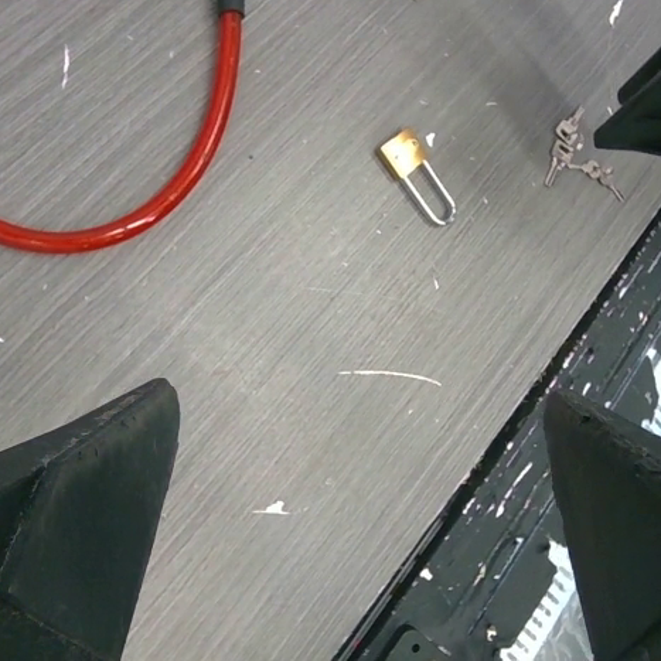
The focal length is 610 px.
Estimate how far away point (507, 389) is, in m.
0.469
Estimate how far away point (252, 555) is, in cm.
38.5
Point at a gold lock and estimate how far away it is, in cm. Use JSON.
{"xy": [404, 152], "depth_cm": 42.6}
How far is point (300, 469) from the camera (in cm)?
40.0
